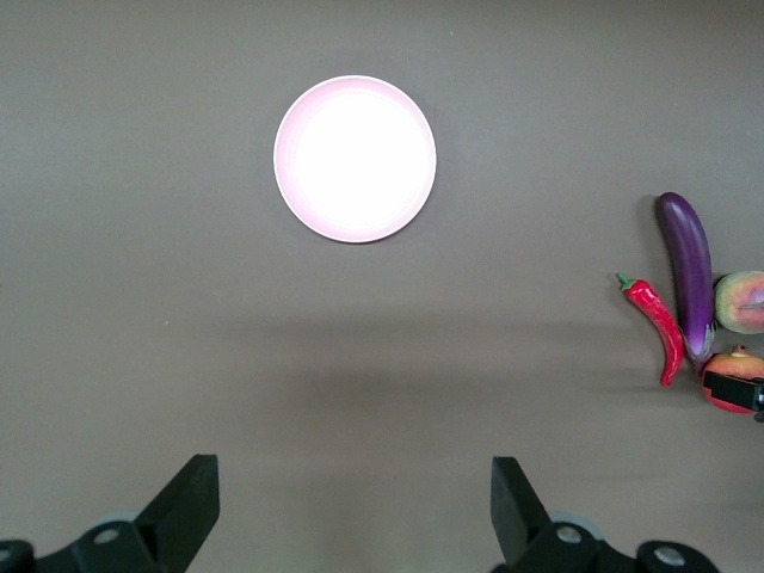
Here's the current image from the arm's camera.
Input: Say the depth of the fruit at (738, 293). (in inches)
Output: 22.0 inches
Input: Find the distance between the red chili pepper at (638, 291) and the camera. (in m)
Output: 0.592 metres
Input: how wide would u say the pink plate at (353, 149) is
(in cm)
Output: 19.6 centimetres
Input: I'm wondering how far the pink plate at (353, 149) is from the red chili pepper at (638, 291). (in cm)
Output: 40.5 centimetres
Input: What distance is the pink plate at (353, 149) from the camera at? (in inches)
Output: 22.6 inches
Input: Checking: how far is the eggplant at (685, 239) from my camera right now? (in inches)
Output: 22.3 inches
